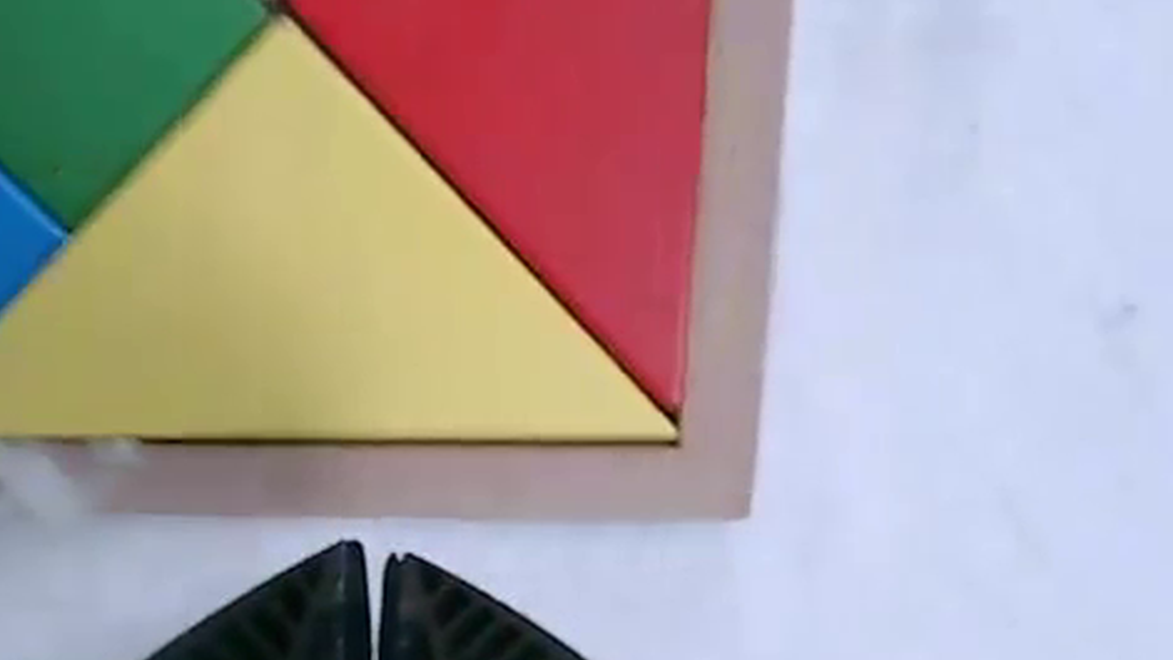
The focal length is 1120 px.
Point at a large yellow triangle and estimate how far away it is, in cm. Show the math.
Pixel: (285, 277)
Edge pixels: (290, 23), (290, 439)
Span in pixels = 439 − 23 = 416 px
Actual span ≈ 5.2 cm
Depth = focal length × actual span / span in pixels = 1120 × 5.2 / 416 = 14.0 cm
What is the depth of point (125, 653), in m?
0.166
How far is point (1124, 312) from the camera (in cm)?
15.3
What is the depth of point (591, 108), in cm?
13.5
